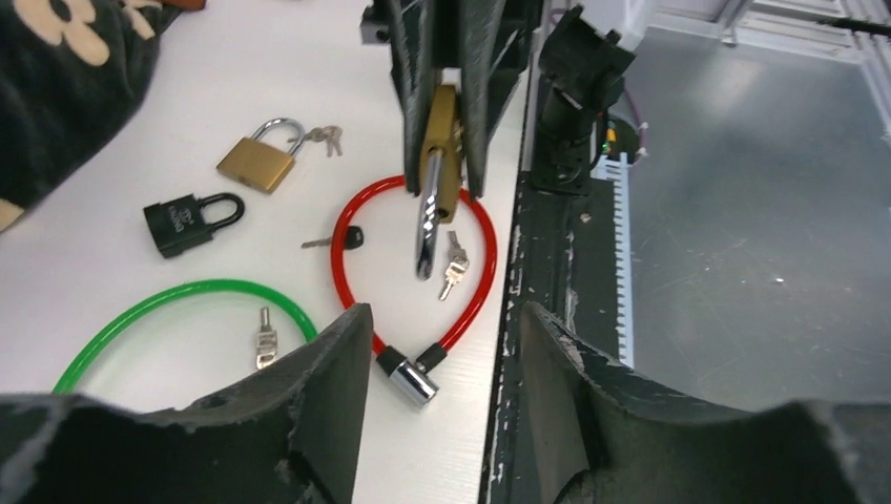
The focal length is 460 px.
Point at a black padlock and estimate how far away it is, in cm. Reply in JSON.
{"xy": [181, 230], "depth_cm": 43.5}
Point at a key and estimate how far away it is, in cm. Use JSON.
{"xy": [354, 242], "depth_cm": 46.8}
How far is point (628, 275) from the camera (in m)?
0.484
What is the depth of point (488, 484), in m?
0.379
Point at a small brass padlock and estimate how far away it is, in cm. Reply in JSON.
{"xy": [254, 163], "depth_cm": 49.1}
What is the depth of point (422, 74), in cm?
14.9
